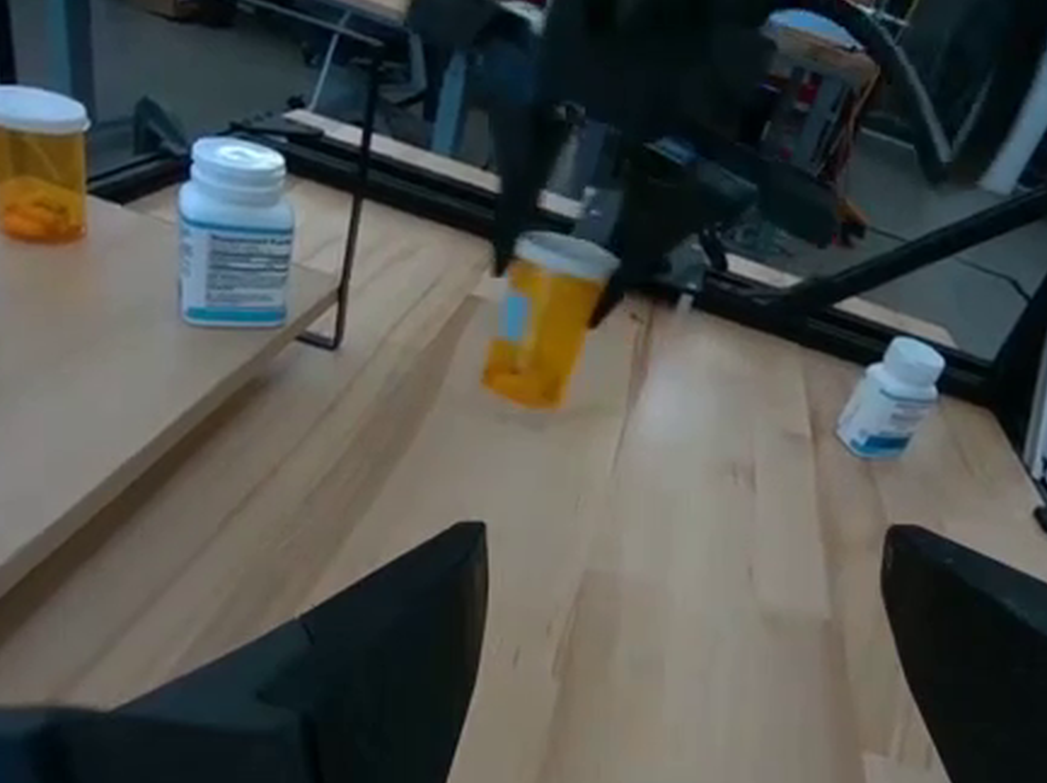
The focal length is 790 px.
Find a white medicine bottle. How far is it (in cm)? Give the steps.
Pixel: (895, 397)
Endpoints: (856, 454), (928, 346)
Size in the image = √((928 − 856)² + (454 − 346)²) = 130 px
Physical size ≈ 9.3 cm
Depth = focal length × physical size ÷ size in the image = 790 × 9.3 ÷ 130 = 56.5 cm
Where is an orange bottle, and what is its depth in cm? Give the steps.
Pixel: (562, 267)
Endpoints: (509, 397), (574, 238)
Size in the image = √((574 − 509)² + (397 − 238)²) = 172 px
Physical size ≈ 7.4 cm
Depth = focal length × physical size ÷ size in the image = 790 × 7.4 ÷ 172 = 34.0 cm
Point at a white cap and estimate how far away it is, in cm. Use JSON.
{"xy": [30, 109], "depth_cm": 37.5}
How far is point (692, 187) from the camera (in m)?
0.295
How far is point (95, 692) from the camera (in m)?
0.271
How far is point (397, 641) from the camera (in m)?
0.073
